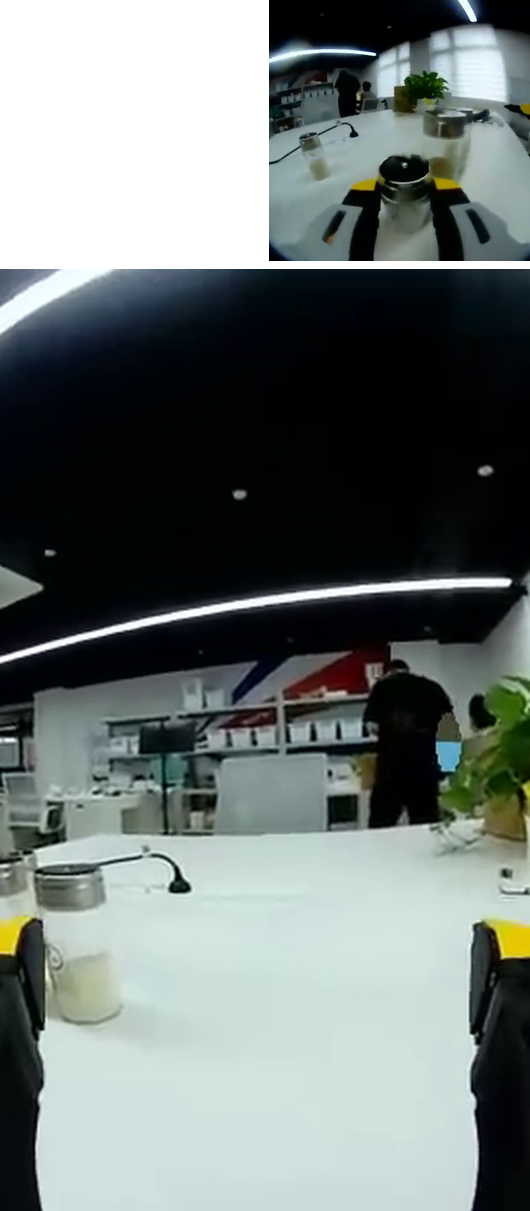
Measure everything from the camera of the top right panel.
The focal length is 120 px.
Work out how far point [466, 167] is from the camera's viewpoint. Tell me briefly.
Answer:
Close to 0.206 meters.
As seen in the photo, which lies farther from the camera: point [478, 72] or point [425, 36]? Answer in a sentence.
Answer:
The more distant is point [425, 36].
Tell me the distance from the viewpoint to point [442, 74]. Tell me briefly.
Answer:
Maybe 2.224 meters.
Estimate the camera's range to point [493, 140]. Answer in a sentence.
Answer:
I'd say 0.321 meters.
